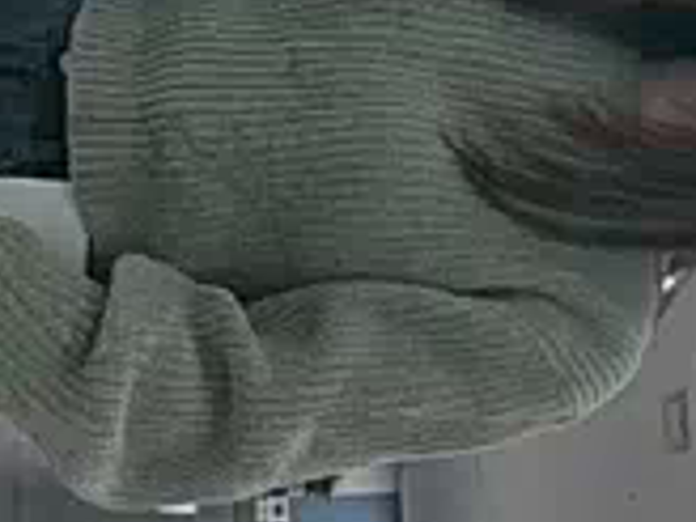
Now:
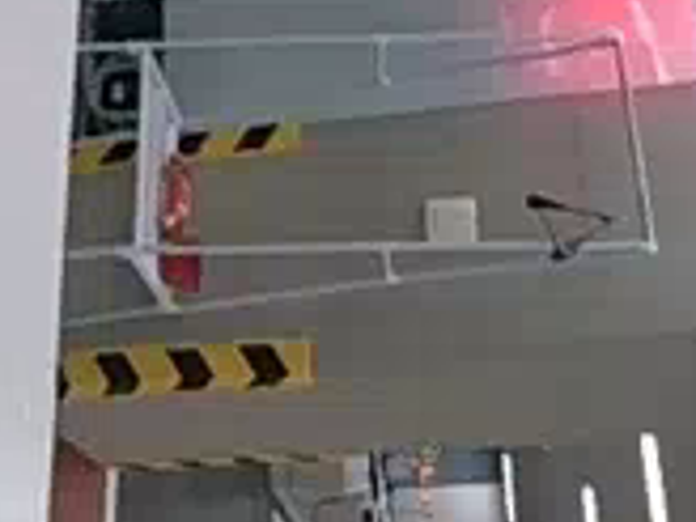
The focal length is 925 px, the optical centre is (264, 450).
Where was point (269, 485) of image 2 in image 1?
hidden
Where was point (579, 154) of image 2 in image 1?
out of view
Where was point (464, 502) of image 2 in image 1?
hidden
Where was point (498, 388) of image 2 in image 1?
hidden
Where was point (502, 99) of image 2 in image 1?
out of view
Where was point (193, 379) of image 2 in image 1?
hidden
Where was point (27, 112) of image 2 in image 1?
out of view
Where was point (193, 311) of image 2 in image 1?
hidden
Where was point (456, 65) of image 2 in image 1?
out of view
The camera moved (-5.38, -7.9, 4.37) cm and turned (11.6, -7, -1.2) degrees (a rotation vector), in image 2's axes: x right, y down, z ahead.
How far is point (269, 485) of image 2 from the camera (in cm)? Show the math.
Match in image 1: hidden, so can't triangulate
Estimated depth ~ 683.2 cm
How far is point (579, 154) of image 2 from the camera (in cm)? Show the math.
Match in image 1: out of view, so can't triangulate
Estimated depth ~ 226.0 cm
